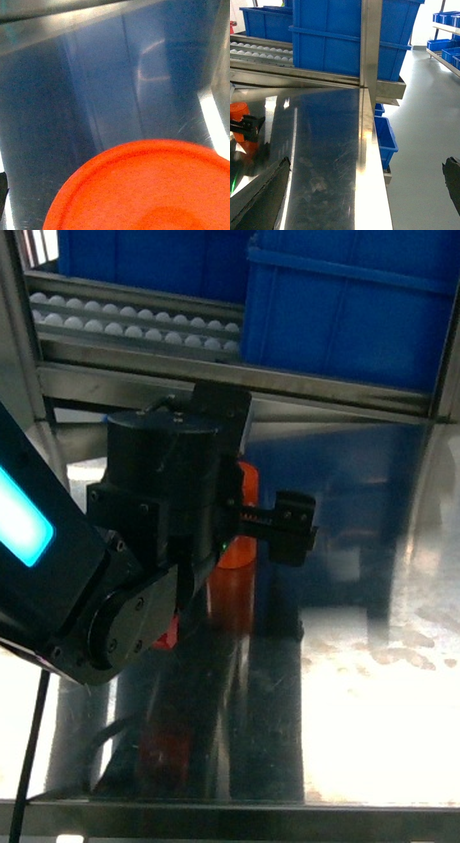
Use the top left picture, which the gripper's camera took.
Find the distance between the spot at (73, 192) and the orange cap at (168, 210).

It's about 28 millimetres.

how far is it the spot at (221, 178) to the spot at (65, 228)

I'd say 50 millimetres.

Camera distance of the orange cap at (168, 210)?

Its depth is about 76 millimetres.

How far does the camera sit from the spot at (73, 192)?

It's 79 millimetres away.

